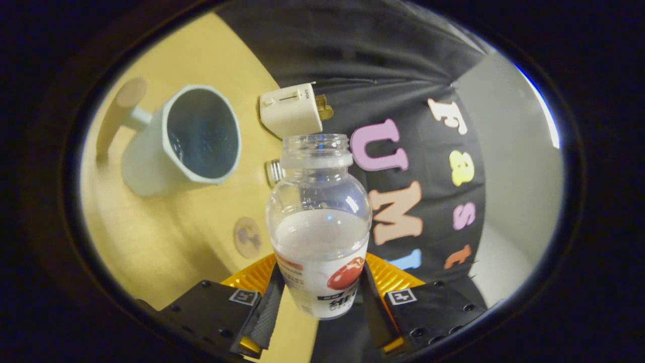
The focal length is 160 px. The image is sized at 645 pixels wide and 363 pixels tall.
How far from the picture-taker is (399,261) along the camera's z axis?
782 millimetres

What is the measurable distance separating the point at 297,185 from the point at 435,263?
3.776ft

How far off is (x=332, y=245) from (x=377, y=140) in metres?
0.865

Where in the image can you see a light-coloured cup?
(179, 140)

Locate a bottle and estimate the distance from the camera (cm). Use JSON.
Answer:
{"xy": [319, 222], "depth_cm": 8.4}

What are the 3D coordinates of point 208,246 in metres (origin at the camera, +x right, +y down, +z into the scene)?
(-0.138, 0.079, 0.144)

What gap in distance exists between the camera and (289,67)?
1.982ft

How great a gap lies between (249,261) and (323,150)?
0.230 meters

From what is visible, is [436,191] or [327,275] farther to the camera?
[436,191]

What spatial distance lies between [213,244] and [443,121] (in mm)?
1323

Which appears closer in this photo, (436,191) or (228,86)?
(228,86)

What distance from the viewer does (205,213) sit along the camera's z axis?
0.159 meters

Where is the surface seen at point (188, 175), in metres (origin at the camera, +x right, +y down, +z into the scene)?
(-0.074, -0.008, 0.065)

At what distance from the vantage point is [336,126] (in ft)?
2.755

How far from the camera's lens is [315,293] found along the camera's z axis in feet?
0.300

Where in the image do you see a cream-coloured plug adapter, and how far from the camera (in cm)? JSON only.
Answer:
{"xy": [291, 110], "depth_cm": 37.4}

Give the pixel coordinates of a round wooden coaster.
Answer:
(129, 91)

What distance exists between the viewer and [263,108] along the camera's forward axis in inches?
14.43

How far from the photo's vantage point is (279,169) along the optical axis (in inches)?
14.98

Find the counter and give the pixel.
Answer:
[166,236]

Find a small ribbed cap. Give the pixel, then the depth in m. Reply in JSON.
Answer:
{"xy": [275, 171], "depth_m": 0.373}

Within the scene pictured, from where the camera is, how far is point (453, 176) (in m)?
0.830

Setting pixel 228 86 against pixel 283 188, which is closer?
pixel 283 188
